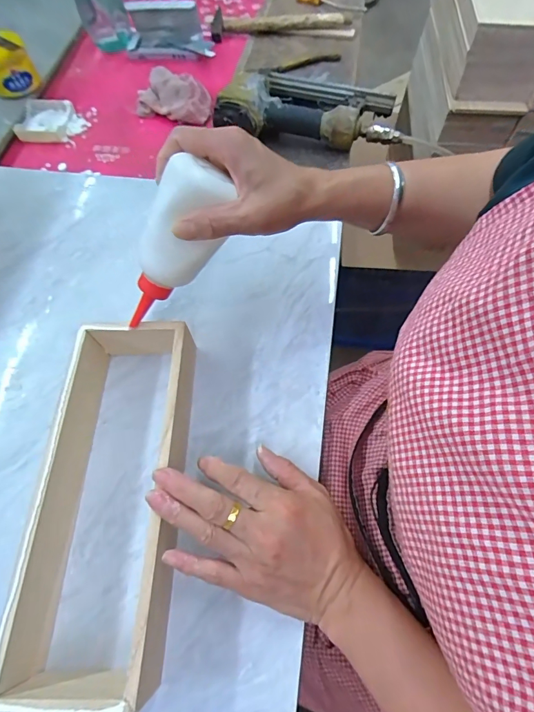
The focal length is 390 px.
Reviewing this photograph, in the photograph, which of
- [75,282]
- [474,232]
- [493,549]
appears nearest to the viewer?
[493,549]

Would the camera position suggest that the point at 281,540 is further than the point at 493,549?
Yes

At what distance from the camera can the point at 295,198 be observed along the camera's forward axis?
29.5cm

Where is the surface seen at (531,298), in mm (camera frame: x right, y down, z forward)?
(109, -24, 157)

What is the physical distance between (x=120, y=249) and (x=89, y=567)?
341 millimetres

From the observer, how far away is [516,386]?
0.161m

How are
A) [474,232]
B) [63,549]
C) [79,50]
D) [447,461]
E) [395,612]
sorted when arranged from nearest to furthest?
1. [447,461]
2. [474,232]
3. [395,612]
4. [63,549]
5. [79,50]

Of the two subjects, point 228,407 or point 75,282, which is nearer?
point 228,407

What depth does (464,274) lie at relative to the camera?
0.226 metres

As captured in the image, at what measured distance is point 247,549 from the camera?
0.286 metres

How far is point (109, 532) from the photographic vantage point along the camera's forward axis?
1.145 ft

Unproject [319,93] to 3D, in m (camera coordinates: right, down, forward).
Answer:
(0.080, -0.403, 0.576)

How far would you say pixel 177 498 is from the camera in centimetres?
29.3

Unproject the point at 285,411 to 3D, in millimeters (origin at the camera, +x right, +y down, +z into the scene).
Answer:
(18, 54, 384)

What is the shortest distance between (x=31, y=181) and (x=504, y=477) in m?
0.630

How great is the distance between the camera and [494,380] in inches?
6.62

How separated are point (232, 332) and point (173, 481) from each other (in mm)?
179

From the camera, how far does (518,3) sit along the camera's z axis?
0.456 metres

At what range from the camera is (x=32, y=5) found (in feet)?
2.486

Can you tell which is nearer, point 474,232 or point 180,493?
point 474,232

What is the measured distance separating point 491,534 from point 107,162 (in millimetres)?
646

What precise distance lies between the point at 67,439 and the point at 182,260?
8.10 inches

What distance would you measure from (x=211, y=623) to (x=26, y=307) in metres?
0.378
